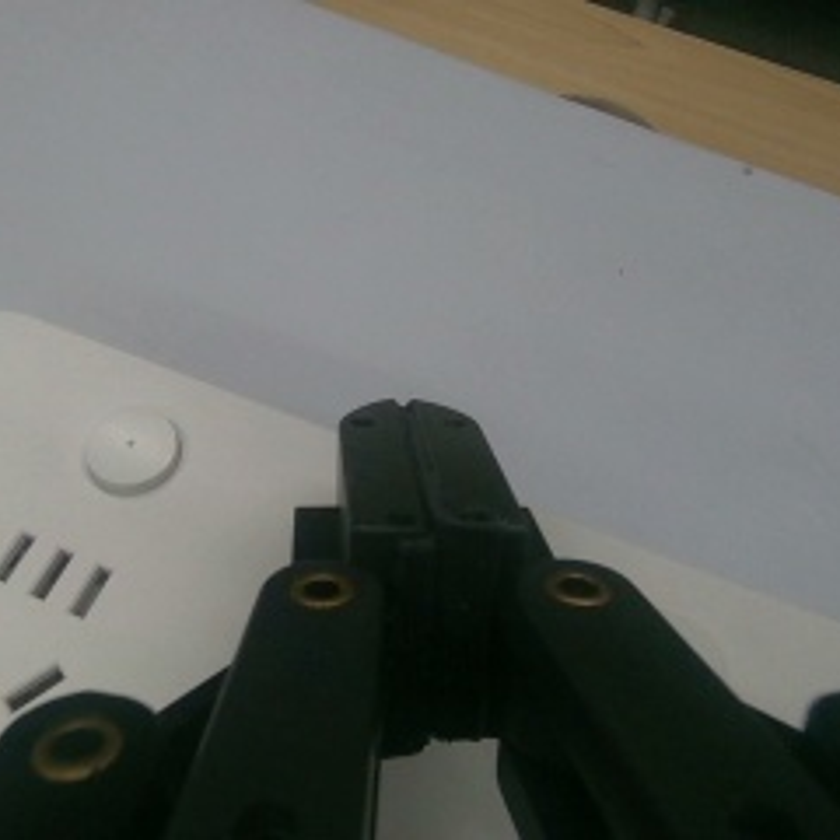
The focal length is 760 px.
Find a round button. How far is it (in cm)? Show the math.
Pixel: (131, 453)
Opposite edges: (99, 484), (166, 417)
Size in pixels = sqrt((166 - 99)^2 + (484 - 417)^2) = 95 px
True size: about 1.4 cm
Distance = focal length * true size / size in pixels = 760 * 1.4 / 95 = 11.2 cm
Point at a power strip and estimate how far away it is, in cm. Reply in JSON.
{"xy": [5, 551], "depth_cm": 10.8}
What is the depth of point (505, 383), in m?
0.17
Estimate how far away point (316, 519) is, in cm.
9.1
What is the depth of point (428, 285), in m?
0.18
